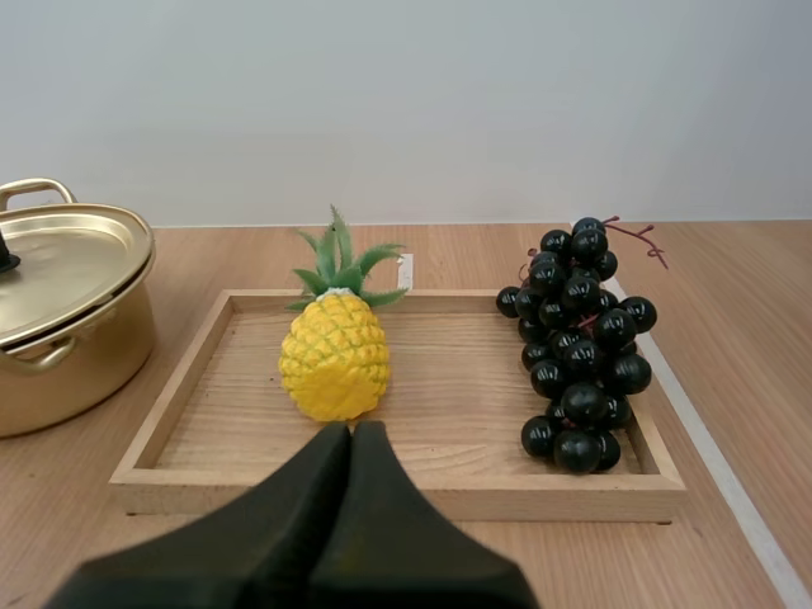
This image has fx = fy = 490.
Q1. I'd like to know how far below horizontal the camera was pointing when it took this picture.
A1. 36°

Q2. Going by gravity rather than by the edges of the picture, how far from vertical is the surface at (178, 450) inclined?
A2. 89°

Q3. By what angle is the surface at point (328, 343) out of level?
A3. 18°

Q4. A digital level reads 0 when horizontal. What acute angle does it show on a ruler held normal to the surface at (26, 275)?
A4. 82°

